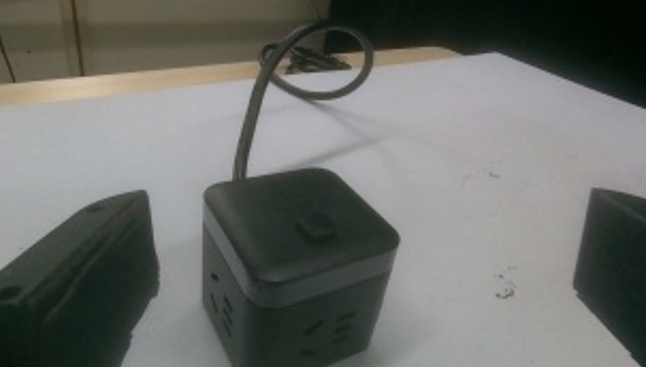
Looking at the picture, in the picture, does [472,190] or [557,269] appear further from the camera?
[472,190]

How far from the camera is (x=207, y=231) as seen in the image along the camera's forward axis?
177 millimetres

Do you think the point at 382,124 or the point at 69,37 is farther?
the point at 69,37

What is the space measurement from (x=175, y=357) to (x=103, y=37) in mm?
1454

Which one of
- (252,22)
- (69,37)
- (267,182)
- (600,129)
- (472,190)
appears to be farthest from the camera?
(252,22)

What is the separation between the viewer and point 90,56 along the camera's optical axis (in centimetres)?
139.9

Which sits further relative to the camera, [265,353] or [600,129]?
[600,129]

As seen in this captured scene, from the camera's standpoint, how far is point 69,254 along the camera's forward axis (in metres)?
0.066

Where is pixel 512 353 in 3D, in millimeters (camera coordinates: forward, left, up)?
(206, -84, -75)

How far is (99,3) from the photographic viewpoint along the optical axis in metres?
1.342

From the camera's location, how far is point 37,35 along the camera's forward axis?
1.276m

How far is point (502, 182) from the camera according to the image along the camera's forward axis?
0.340m

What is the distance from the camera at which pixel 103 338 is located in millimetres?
71

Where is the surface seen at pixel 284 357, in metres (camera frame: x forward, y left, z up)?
(0.166, 0.014, -0.062)

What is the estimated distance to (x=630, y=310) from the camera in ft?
0.264

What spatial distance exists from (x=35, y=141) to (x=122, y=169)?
0.065 metres

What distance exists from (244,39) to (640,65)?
129.3cm

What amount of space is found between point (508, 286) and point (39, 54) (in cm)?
145.5

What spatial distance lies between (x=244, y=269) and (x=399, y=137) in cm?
25.3

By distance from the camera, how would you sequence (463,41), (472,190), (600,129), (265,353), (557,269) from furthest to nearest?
(463,41) > (600,129) > (472,190) > (557,269) > (265,353)

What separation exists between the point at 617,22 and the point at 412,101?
1.744ft

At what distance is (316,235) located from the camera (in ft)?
0.517

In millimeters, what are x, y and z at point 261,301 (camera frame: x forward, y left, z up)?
(147, 20, -38)
